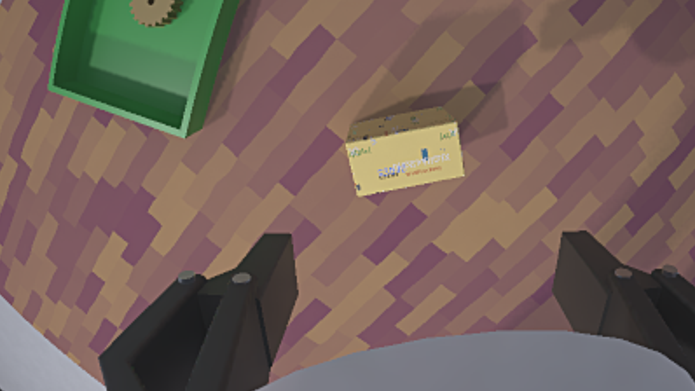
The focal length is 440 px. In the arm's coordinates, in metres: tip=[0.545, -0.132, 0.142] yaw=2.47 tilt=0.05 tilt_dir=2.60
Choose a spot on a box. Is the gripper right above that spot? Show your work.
Box: at (404, 150)
Spot straight below the gripper: (398, 144)
Gap right in the image ~ 0.005 m
Gap up in the image ~ -0.004 m
Image right, in the arm's axes = (cos(yaw), sin(yaw)) = (cos(2.47), sin(2.47)) = (-0.783, 0.622)
Image up, in the arm's axes = (-sin(yaw), cos(yaw)) = (-0.622, -0.783)
Move = gap right * image right + gap up * image up = 0.005 * (-0.783, 0.622) + (-0.004) * (-0.622, -0.783) = (-0.001, 0.006) m
Target = tip + move = (0.545, -0.132) + (-0.001, 0.006) = (0.544, -0.126) m
Distance to move = sqrt((-0.001)**2 + 0.006**2) = 0.006 m
Lined up (within 0.02 m)? 0.006 < 0.02, so yes
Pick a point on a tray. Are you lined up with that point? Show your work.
Tray: at (159, 54)
Spot straight below the gripper: (398, 144)
Gap right in the image ~ -0.197 m
Gap up in the image ~ 0.071 m
Image right, in the arm's axes = (cos(yaw), sin(yaw)) = (cos(2.47), sin(2.47)) = (-0.783, 0.622)
Image up, in the arm's axes = (-sin(yaw), cos(yaw)) = (-0.622, -0.783)
Move = gap right * image right + gap up * image up = -0.197 * (-0.783, 0.622) + 0.071 * (-0.622, -0.783) = (0.110, -0.178) m
Target = tip + move = (0.545, -0.132) + (0.110, -0.178) = (0.655, -0.310) m
Distance to move = sqrt(0.110**2 + (-0.178)**2) = 0.209 m
Lined up (within 0.02 m)? 0.209 >= 0.02, so no
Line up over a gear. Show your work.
Gear: at (156, 0)
Spot straight below the gripper: (398, 144)
Gap right in the image ~ -0.188 m
Gap up in the image ~ 0.115 m
Image right, in the arm's axes = (cos(yaw), sin(yaw)) = (cos(2.47), sin(2.47)) = (-0.783, 0.622)
Image up, in the arm's axes = (-sin(yaw), cos(yaw)) = (-0.622, -0.783)
Move = gap right * image right + gap up * image up = -0.188 * (-0.783, 0.622) + 0.115 * (-0.622, -0.783) = (0.076, -0.207) m
Target = tip + move = (0.545, -0.132) + (0.076, -0.207) = (0.621, -0.339) m
Distance to move = sqrt(0.076**2 + (-0.207)**2) = 0.221 m
Lined up before moving (within 0.02 m)? 0.221 >= 0.02, so no
